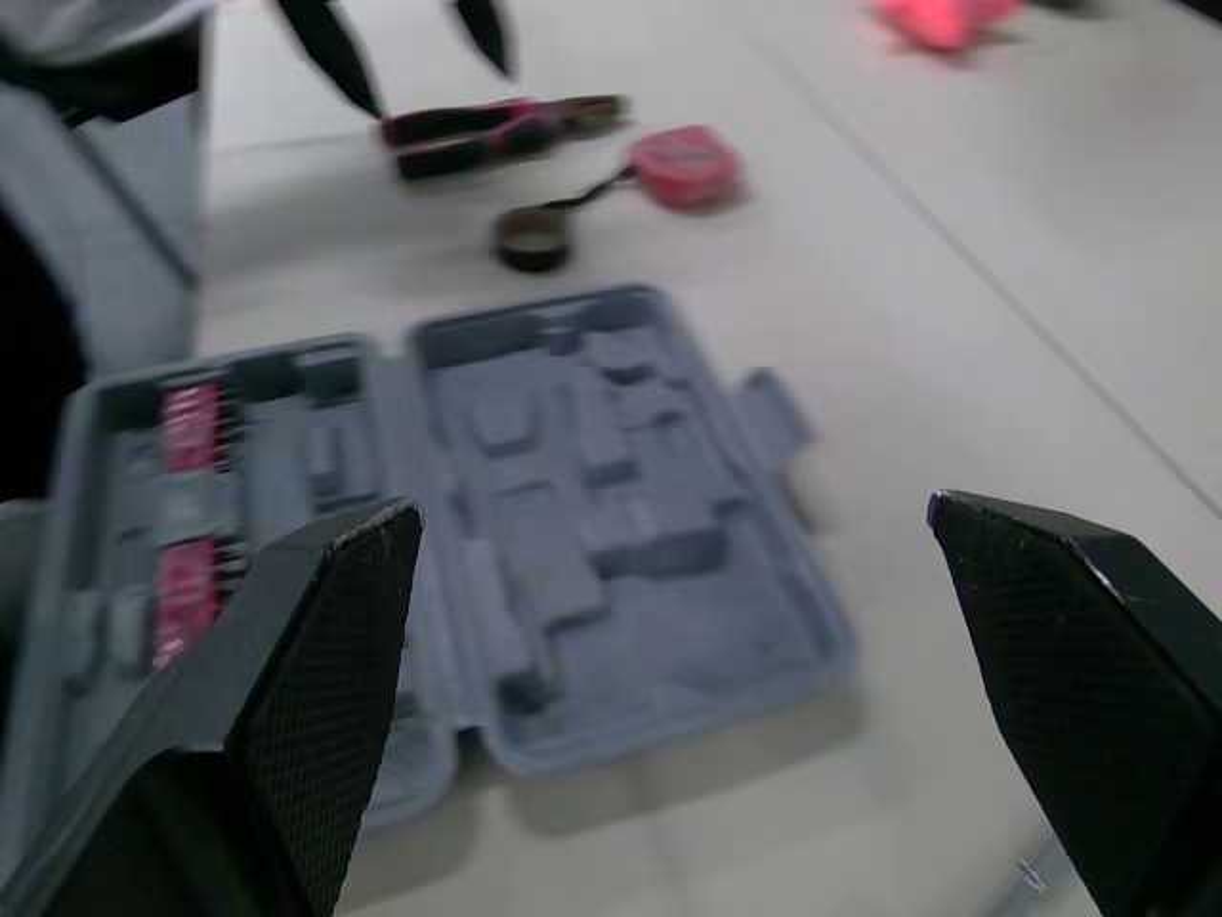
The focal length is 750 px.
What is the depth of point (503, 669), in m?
0.233
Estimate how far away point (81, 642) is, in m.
0.236
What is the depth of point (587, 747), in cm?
21.7
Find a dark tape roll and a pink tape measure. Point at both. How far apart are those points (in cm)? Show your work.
Dark tape roll: at (531, 234), depth ≈ 38.2 cm
Pink tape measure: at (684, 167), depth ≈ 41.5 cm
Offset across the image ≈ 9.4 cm
Depth offset = 41.5 - 38.2 = 3.3 cm
Distance = √(offset across the image² + depth offset²) = √(9.4² + 3.3²) = 10.0 cm
